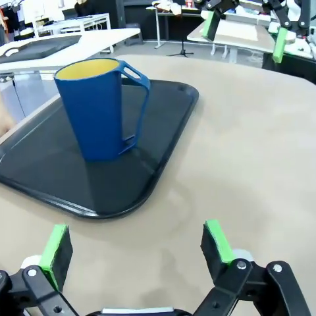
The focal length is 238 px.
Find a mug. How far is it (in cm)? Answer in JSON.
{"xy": [100, 108], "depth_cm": 25.8}
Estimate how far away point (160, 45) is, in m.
4.108
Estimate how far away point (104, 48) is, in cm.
86.0
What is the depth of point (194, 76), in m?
0.524
